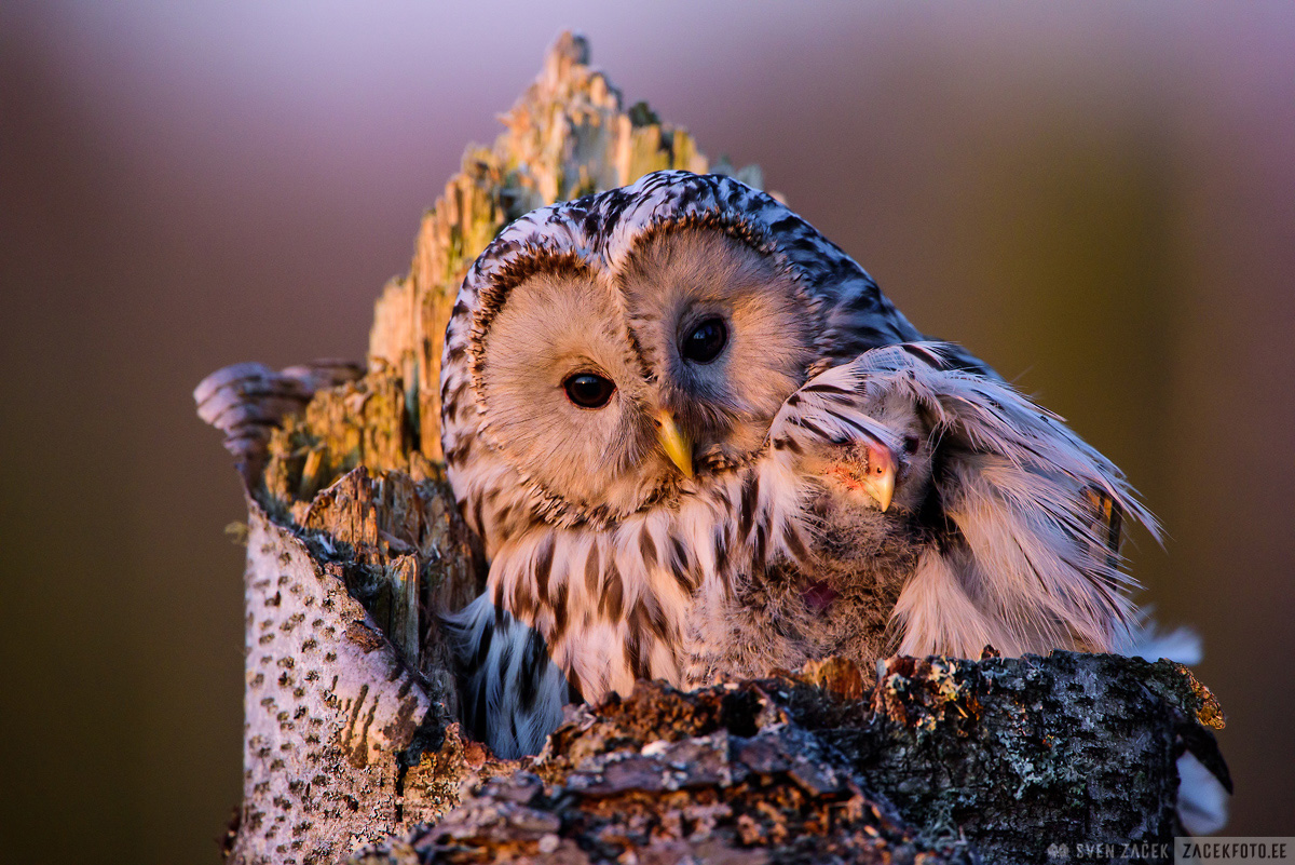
Q: How far off is the owl @ (740, 461) from whoever took this picture, in centimetres? Return JSON.
A: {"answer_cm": 45.0}
